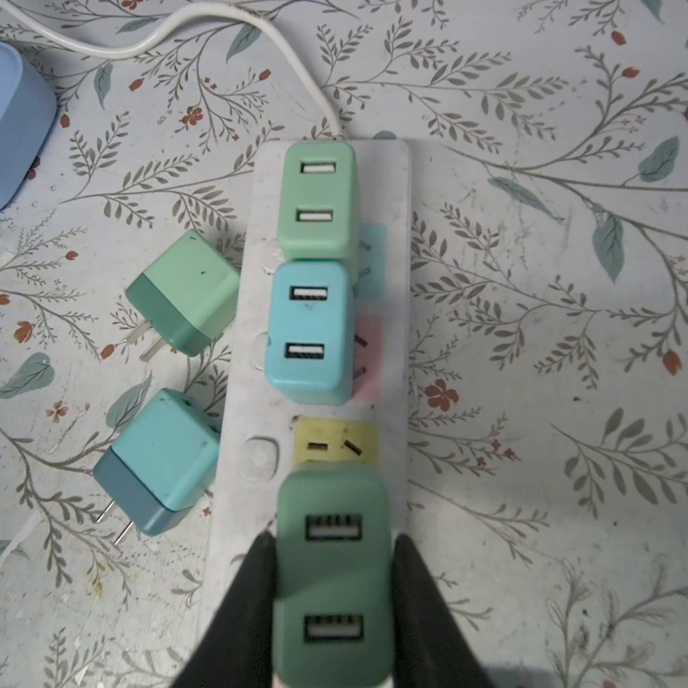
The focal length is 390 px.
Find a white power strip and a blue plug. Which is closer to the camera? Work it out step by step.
White power strip: at (258, 426), depth ≈ 16.2 cm
Blue plug: at (312, 321), depth ≈ 12.3 cm
Comparison: 12.3 < 16.2
Closer to the camera: blue plug
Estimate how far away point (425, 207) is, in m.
0.210
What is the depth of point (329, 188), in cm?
13.2
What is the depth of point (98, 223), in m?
0.227
